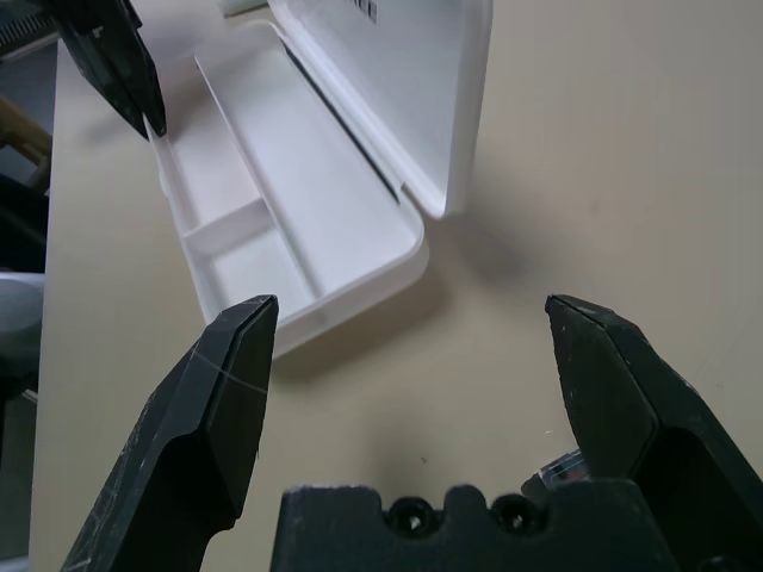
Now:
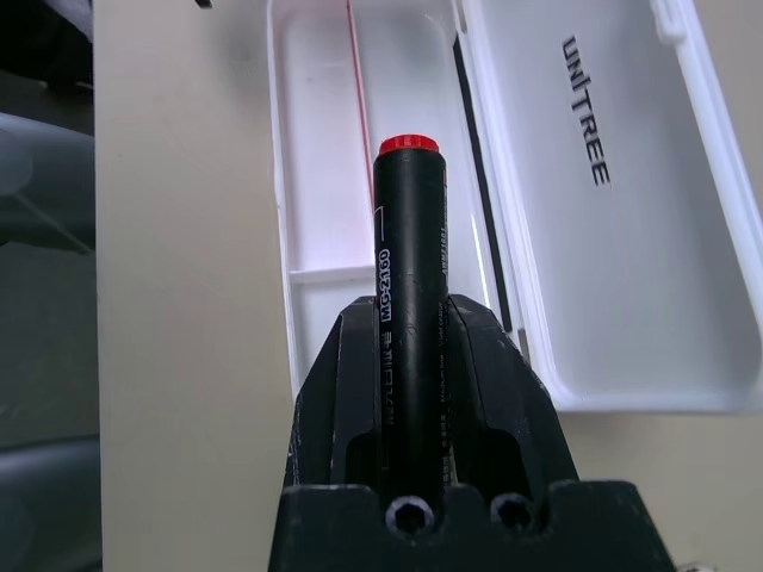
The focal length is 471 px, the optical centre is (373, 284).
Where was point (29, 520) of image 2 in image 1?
out of view
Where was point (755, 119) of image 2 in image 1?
[573, 55]
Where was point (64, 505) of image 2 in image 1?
out of view
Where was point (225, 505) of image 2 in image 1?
hidden
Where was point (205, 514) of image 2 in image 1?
hidden
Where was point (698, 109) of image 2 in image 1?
out of view
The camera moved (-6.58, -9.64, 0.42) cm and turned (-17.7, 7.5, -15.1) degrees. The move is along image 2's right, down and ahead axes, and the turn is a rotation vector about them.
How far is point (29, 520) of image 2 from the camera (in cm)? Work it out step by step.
In image 1: out of view, so can't triangulate
Depth ≈ 28.9 cm
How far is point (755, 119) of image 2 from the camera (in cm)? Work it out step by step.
In image 1: (573, 55)
Lens distortion: small
Without the rotation = (573, 55) rotated by (17.7, -7.5, 15.1) degrees = (616, -72)
Disparity in y = -72 − 119 = -191 px
Pixels from centre = -72 − 284 = -356 px
Depth = (focal length × move down − pixels from centre × move ahead) / disparity = (471 × (-9.64) − (-356) × 0.42) / (-191) = (-4540.44 − (-149.52)) / (-191) = -4390.92 / (-191) = 23.0 cm
